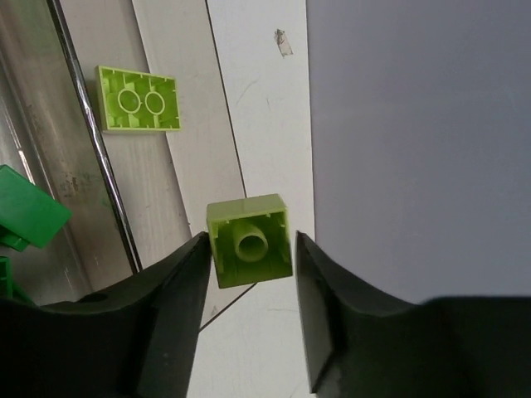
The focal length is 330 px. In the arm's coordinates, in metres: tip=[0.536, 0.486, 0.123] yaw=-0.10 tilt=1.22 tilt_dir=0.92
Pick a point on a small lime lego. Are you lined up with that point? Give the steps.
Small lime lego: at (250, 240)
Spot straight below the gripper: (252, 239)
Gap right in the image ≈ -0.008 m
Gap up in the image ≈ 0.000 m
Image right, in the arm's axes = (cos(yaw), sin(yaw)) = (cos(-0.10), sin(-0.10)) = (0.995, -0.100)
Image up, in the arm's axes = (-sin(yaw), cos(yaw)) = (0.100, 0.995)
Move = gap right × image right + gap up × image up = -0.008 × (0.995, -0.100) + 0.000 × (0.100, 0.995) = (-0.008, 0.001) m
Target = tip + move = (0.536, 0.486) + (-0.008, 0.001) = (0.528, 0.487) m
Distance to move = √((-0.008)² + 0.001²) = 0.008 m
Lined up (within 0.02 m)? 0.008 < 0.02, so yes
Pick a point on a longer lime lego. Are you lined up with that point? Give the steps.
Longer lime lego: at (138, 99)
Spot straight below the gripper: (252, 239)
Gap right in the image ≈ -0.017 m
Gap up in the image ≈ 0.075 m
Image right, in the arm's axes = (cos(yaw), sin(yaw)) = (cos(-0.10), sin(-0.10)) = (0.995, -0.100)
Image up, in the arm's axes = (-sin(yaw), cos(yaw)) = (0.100, 0.995)
Move = gap right × image right + gap up × image up = -0.017 × (0.995, -0.100) + 0.075 × (0.100, 0.995) = (-0.009, 0.076) m
Target = tip + move = (0.536, 0.486) + (-0.009, 0.076) = (0.527, 0.562) m
Distance to move = √((-0.009)² + 0.076²) = 0.077 m
Lined up (within 0.02 m)? 0.077 ≥ 0.02, so no
